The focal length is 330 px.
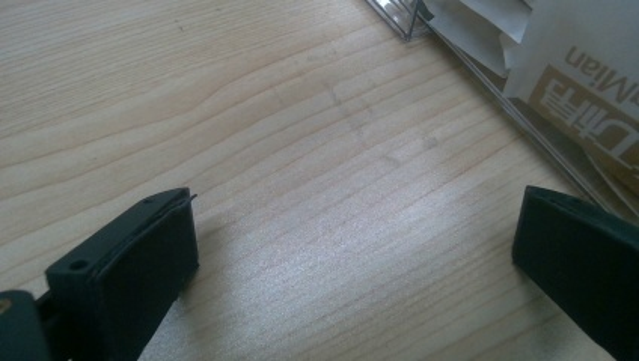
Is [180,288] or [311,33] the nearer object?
[180,288]

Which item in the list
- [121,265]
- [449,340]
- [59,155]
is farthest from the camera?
[59,155]

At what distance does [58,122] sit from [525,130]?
0.711 feet

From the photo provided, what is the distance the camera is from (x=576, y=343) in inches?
4.36

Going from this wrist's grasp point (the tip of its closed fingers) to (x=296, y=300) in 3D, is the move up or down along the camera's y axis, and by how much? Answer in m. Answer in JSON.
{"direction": "down", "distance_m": 0.037}

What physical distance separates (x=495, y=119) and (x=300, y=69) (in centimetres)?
9.5

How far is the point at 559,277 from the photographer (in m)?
0.09

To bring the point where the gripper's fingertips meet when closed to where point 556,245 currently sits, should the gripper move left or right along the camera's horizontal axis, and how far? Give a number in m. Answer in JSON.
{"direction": "right", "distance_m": 0.052}

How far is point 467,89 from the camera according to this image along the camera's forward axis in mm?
157

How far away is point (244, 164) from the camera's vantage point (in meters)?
0.14

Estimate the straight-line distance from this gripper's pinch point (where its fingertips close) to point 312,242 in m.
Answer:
0.03

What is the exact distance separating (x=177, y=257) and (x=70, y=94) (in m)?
0.13

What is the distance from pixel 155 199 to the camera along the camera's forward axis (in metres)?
0.09

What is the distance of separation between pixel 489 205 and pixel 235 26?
0.15 metres

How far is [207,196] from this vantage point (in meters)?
0.14

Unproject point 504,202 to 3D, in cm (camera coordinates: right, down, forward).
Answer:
(7.7, 0.9, 13.5)

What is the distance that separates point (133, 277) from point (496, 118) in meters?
0.15

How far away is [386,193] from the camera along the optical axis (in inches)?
5.38

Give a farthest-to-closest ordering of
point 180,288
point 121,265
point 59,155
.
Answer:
point 59,155
point 180,288
point 121,265

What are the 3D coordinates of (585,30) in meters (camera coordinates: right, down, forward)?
(0.090, -0.051, 0.110)

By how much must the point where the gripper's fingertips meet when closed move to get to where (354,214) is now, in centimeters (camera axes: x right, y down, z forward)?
(0.5, 0.6, 2.0)

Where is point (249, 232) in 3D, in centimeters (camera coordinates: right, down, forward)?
(-2.8, 2.1, 13.1)

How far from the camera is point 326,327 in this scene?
11.7 centimetres

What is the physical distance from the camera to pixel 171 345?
9.5cm

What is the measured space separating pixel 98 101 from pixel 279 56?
9.1cm

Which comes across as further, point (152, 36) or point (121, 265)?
point (152, 36)

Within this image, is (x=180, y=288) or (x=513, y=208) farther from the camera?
(x=513, y=208)
